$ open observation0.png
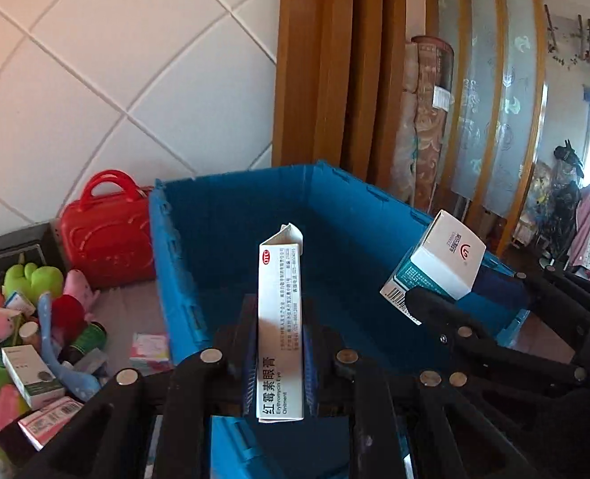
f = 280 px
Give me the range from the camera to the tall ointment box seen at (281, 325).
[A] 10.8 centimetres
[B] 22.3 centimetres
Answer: A
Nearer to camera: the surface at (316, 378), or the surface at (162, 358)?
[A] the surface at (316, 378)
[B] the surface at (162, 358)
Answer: A
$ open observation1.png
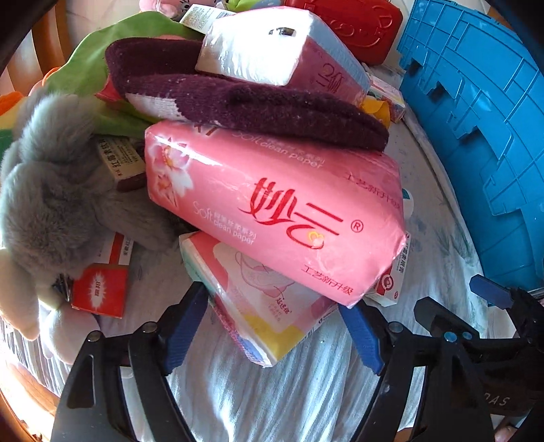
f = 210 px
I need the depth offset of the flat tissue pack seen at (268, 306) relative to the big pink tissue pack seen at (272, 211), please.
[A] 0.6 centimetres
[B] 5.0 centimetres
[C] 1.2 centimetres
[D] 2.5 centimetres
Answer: D
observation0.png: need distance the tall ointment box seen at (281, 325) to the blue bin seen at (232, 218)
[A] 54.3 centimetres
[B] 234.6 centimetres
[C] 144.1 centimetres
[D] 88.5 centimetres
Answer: A
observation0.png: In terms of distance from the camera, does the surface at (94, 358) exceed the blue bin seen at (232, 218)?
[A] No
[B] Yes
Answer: A
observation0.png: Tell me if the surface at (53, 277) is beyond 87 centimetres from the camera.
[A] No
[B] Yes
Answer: A
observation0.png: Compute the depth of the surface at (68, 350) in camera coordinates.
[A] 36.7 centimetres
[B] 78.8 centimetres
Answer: A
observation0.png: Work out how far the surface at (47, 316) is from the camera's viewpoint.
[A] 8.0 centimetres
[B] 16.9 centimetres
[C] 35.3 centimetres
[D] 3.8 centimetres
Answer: C
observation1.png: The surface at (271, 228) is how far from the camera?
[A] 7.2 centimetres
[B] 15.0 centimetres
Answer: A
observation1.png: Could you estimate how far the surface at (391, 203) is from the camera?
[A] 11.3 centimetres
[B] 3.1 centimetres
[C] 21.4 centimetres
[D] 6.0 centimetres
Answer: D
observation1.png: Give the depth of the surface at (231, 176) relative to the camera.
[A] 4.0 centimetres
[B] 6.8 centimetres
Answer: B
